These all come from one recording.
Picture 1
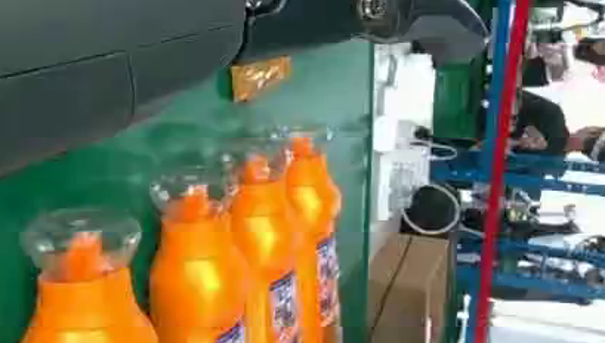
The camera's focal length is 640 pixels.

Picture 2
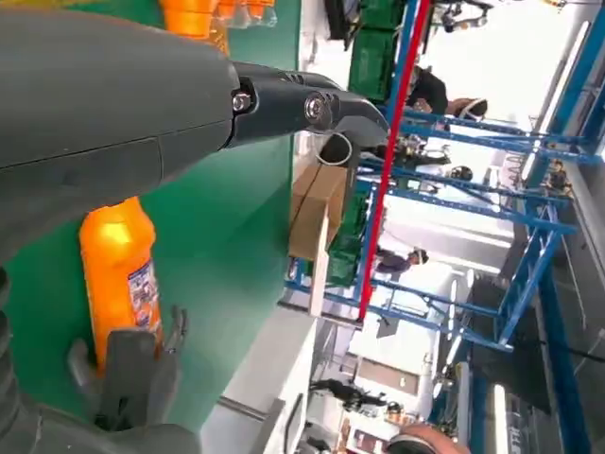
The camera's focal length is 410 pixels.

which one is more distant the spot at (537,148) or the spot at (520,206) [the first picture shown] The spot at (520,206)
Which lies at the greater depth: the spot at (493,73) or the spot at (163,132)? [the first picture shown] The spot at (493,73)
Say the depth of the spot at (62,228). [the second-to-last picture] Around 0.35 m
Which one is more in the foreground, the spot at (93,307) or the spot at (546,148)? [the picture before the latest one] The spot at (93,307)
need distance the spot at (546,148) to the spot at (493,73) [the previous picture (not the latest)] Around 0.59 m
